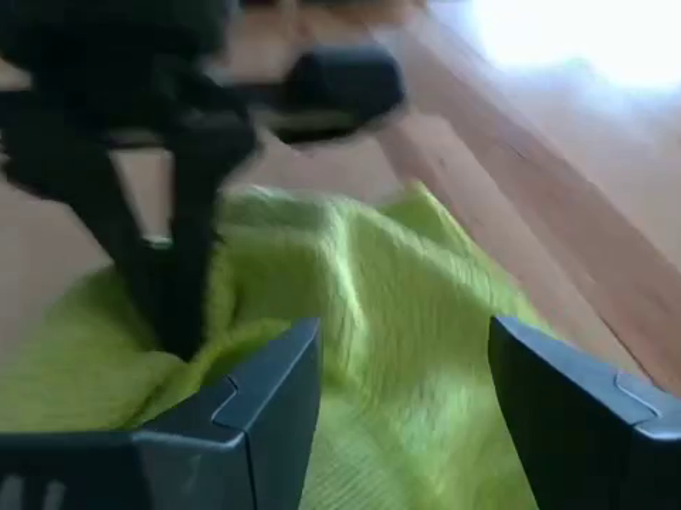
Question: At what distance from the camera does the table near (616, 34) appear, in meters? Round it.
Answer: About 0.32 meters.

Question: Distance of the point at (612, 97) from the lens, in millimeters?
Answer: About 264 millimeters.

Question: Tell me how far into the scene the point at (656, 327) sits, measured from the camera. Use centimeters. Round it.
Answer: About 16 centimeters.

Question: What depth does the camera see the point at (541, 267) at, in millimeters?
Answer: About 182 millimeters.

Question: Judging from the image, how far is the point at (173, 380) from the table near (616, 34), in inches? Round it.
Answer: About 14 inches.

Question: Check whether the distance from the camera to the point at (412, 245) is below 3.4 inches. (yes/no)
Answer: No.

